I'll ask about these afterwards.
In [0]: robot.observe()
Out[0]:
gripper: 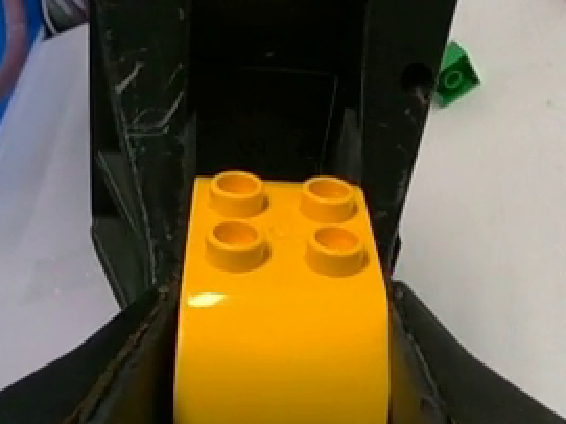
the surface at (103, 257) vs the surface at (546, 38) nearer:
The surface at (103, 257).
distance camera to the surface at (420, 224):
20.7 inches.
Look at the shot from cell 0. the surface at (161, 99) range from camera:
6.8 inches.
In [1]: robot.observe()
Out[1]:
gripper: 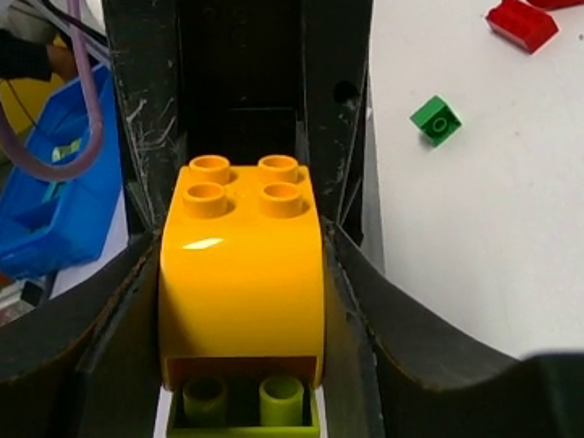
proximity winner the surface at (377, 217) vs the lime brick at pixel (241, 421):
The lime brick at pixel (241, 421).
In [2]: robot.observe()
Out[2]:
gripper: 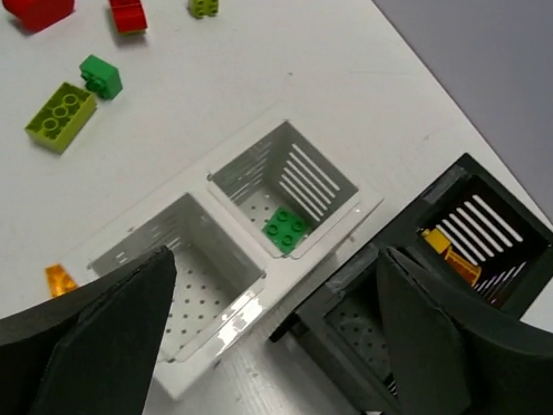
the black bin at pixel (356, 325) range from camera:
14.8 inches.
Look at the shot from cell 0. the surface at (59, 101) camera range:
33.5 inches.
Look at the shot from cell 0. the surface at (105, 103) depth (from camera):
7.8 inches.
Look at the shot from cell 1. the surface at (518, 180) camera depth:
19.8 inches.
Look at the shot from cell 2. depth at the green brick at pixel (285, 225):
15.4 inches.
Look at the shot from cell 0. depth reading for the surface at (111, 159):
8.1 inches.
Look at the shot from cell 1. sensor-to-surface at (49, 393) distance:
2.5 inches.
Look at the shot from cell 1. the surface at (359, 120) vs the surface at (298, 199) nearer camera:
The surface at (298, 199).
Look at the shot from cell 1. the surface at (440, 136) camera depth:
22.7 inches.
